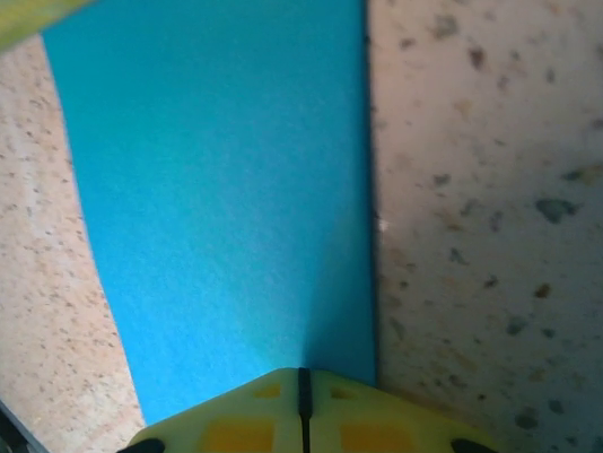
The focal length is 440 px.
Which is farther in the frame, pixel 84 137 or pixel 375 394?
pixel 84 137

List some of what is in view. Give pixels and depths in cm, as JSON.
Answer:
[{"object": "speckled tabletop", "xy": [501, 179], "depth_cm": 5.8}]

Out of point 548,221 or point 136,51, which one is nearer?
point 548,221

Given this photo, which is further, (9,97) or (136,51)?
(9,97)

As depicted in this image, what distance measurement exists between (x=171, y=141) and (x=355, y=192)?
1.88 inches

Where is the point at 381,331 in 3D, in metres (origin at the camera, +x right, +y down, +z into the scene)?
(0.014, 0.019, 0.079)

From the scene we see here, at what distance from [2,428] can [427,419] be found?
374 millimetres

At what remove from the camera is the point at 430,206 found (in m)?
0.065

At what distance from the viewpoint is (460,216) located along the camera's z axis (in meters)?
0.063

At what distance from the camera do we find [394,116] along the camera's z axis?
0.064 m

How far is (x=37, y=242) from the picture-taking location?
0.544 ft

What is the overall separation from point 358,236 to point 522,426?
0.039 meters

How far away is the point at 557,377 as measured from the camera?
0.062 metres

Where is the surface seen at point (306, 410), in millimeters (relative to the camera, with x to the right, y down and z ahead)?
(1, 30, 71)

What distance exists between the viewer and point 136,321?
13.8 cm

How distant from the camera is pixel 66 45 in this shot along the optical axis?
0.360 feet

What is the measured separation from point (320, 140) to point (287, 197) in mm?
14

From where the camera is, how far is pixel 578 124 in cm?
5.1
